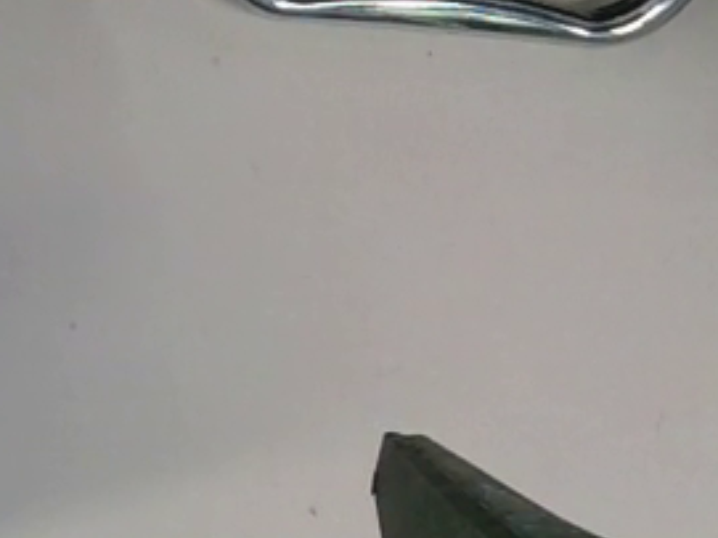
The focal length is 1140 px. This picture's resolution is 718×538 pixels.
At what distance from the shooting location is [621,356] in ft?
0.884

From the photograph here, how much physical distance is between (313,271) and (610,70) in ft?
0.287

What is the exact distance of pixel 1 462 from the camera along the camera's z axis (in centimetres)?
20.9

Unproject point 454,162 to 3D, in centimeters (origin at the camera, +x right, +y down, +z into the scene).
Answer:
(1.9, -2.3, 26.0)

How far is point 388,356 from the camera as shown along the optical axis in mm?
246

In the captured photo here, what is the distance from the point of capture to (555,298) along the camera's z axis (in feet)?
0.870

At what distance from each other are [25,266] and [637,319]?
137 mm

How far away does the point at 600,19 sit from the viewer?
0.276 meters

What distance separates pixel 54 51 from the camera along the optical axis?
22.7cm

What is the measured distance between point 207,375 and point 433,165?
0.069 meters

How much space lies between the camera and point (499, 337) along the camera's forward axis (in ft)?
0.846

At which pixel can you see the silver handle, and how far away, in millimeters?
[462,9], 262 millimeters

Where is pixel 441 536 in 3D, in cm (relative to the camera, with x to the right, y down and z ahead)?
(0.8, 2.9, 12.8)

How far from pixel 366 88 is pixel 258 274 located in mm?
48

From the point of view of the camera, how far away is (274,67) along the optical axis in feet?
0.807
